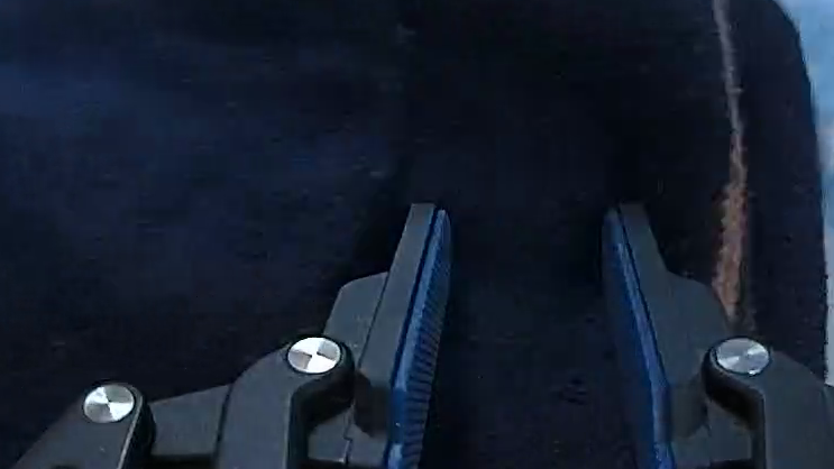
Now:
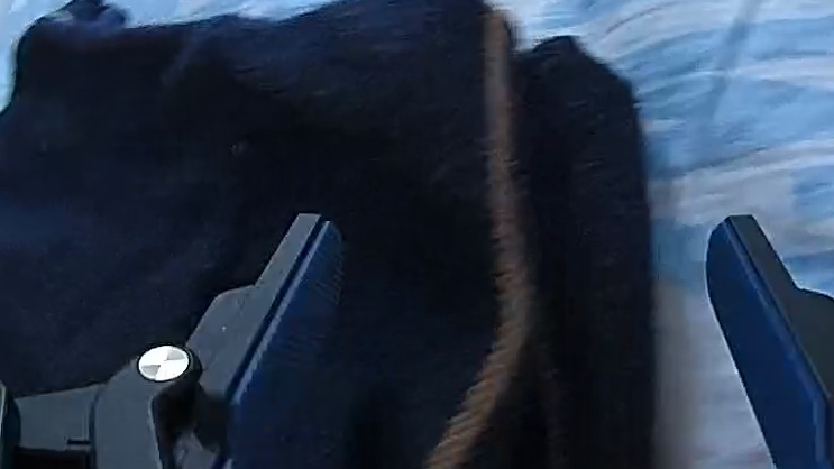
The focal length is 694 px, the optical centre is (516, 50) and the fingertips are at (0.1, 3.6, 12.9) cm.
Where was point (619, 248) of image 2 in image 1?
[802, 181]
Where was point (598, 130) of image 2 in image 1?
[783, 67]
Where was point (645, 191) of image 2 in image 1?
[815, 129]
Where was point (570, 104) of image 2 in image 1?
[760, 38]
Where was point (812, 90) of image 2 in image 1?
out of view
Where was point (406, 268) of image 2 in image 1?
[612, 171]
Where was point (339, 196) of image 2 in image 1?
[535, 100]
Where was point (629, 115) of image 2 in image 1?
[799, 56]
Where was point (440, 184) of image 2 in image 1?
[689, 102]
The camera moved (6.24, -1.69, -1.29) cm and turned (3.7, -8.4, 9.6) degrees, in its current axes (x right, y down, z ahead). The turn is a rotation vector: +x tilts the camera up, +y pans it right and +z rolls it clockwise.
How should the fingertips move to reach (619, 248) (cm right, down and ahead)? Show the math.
Same point in image 1: (802, 181)
Lens distortion: large, but it mostly cancels out here
With the camera's turn undone = (802, 181) rotated by (-3.7, 8.4, -9.6) degrees = (958, 177)
Parallax in x = 958 − 619 = 339 px
Pixels from centre = 958 − 516 = 442 px
Depth = (focal length × move right − pixels from centre × move ahead) ÷ parallax = (694 × 6.24 − 442 × (-1.29)) ÷ 339 = (4330.56 − (-570.18)) ÷ 339 = 4900.74 ÷ 339 = 14.5 cm
Right of the camera ≈ 2.2 cm
Down from the camera ≈ 4.3 cm
From the fingertips = (right, down, depth) − fingertips = (2.2, 4.3, 14.5) − (0.1, 3.6, 12.9) = (2.1, 0.7, 1.6) cm
Between the fingers? maybe
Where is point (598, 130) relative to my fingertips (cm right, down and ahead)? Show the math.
Same point in image 1: (783, 67)
Lens distortion: small
With the camera's turn undone = (783, 67) rotated by (-3.7, 8.4, -9.6) degrees = (911, 58)
Parallax in x = 911 − 598 = 313 px
Pixels from centre = 911 − 516 = 395 px
Depth = (focal length × move right − pixels from centre × move ahead) ÷ parallax = (694 × 6.24 − 395 × (-1.29)) ÷ 313 = (4330.56 − (-509.55)) ÷ 313 = 4840.11 ÷ 313 = 15.5 cm
Right of the camera = (x − centre x) × depth ÷ focal length = (598 − 516) × 15.5 ÷ 694 = 1.8 cm
Down from the camera = (y − centre y) × depth ÷ focal length = (130 − 50) × 15.5 ÷ 694 = 1.8 cm
From the fingertips = (right, down, depth) − fingertips = (1.8, 1.8, 15.5) − (0.1, 3.6, 12.9) = (1.7, -1.8, 2.6) cm
Between the fingers? no
